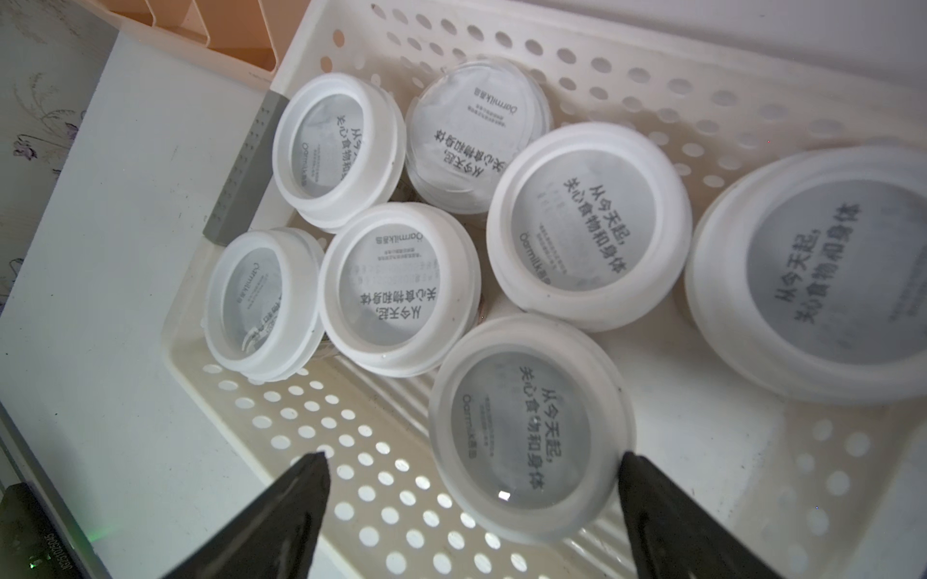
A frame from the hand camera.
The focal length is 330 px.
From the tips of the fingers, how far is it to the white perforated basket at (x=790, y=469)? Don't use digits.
Fourteen centimetres.
